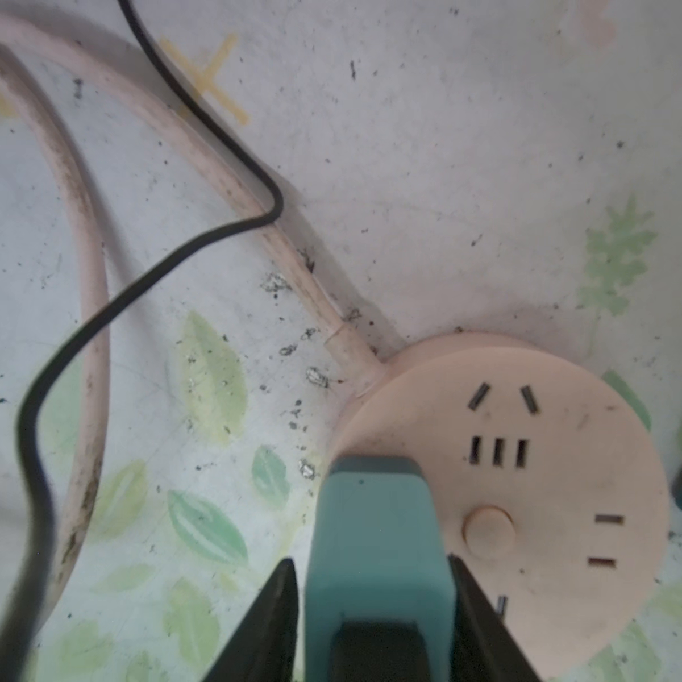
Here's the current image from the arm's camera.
> Depth to the round power strip near [561, 472], please. Answer in a sentence.
The distance from the camera to the round power strip near [561, 472] comes out to 104 mm.
> Would the gripper have to move left or right to meet the round power strip near [561, 472]? Answer in a sentence.
With respect to the fingers, the round power strip near [561, 472] is located on the right.
> vertical distance from gripper axis to the round power strip near [561, 472] (gripper frame)? Answer in a sentence.
Aligning the fingers with the round power strip near [561, 472], as seen in the wrist camera, takes a vertical move of 15 mm up.
